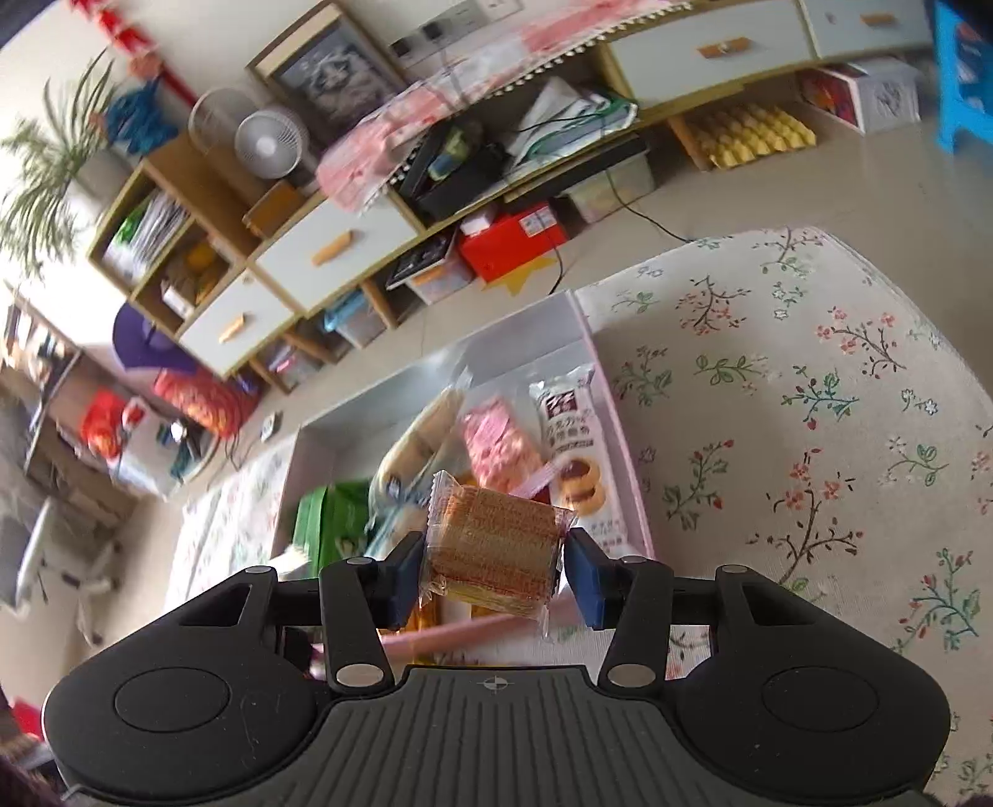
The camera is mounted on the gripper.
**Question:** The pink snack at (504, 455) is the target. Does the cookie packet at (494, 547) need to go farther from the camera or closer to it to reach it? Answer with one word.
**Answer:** Farther.

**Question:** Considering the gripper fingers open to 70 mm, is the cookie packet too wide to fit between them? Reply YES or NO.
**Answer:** NO.

